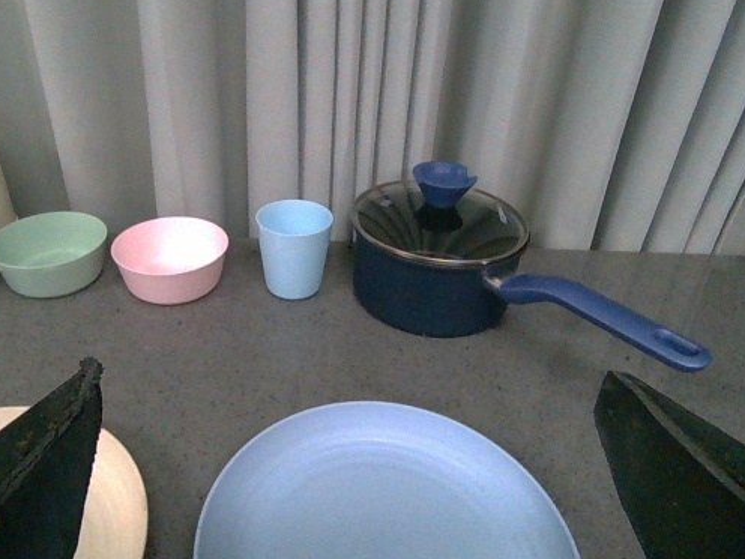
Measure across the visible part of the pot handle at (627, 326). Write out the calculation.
True size ~ 17.8 cm
Edges: (484, 270), (712, 359)
Size in the image = sqrt((712 - 484)**2 + (359 - 270)**2) = 245 px
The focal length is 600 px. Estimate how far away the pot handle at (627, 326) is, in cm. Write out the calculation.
Distance from the camera = focal length * true size / size in the image = 600 * 17.8 / 245 = 43.6 cm
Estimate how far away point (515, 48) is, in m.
0.591
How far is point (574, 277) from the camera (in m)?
0.651
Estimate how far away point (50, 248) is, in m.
0.653
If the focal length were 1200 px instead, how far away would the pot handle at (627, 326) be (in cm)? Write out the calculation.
Distance from the camera = focal length * true size / size in the image = 1200 * 17.8 / 245 = 87.2 cm
